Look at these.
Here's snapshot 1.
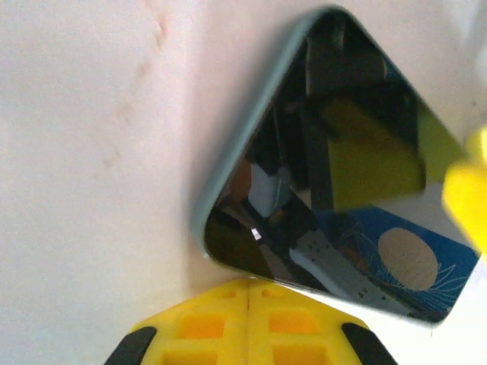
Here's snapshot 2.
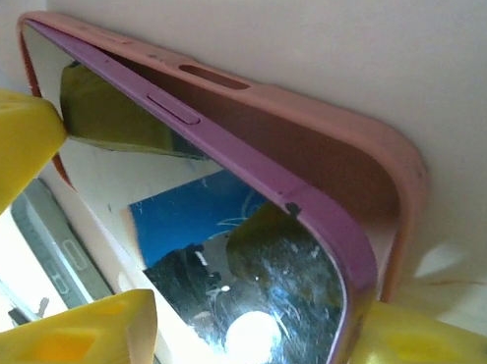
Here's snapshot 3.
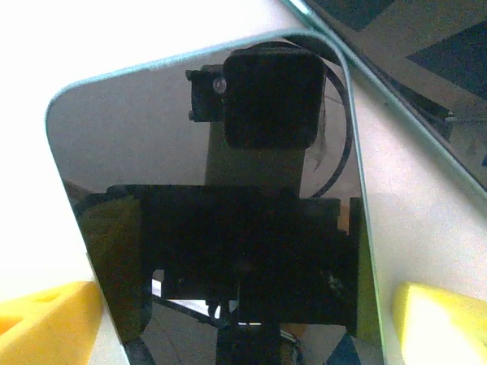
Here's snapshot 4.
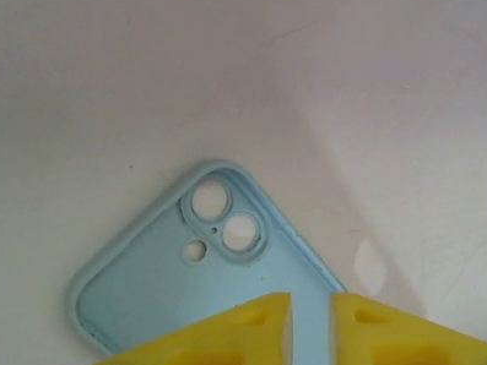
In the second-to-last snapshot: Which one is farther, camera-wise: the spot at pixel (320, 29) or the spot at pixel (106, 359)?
the spot at pixel (106, 359)
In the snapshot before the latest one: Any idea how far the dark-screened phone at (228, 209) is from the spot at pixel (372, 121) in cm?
4.4 centimeters
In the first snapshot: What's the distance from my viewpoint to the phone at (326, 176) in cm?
8.6 centimeters
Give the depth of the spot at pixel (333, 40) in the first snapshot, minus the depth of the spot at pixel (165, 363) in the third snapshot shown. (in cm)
-2.0 centimeters
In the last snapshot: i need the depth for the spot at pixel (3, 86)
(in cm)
15.3 centimeters
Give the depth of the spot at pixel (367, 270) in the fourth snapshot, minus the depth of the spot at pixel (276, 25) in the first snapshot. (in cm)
13.8 centimeters
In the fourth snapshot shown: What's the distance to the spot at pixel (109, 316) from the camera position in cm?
17.1 centimeters
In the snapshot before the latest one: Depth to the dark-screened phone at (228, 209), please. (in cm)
8.6 centimeters
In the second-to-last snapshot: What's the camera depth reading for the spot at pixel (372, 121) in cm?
8.3 centimeters
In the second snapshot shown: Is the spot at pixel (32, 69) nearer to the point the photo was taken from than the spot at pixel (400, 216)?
no
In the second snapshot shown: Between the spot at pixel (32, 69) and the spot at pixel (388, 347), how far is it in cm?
15.0 centimeters
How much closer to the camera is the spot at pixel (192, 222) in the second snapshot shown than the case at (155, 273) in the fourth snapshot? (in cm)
8.3 centimeters
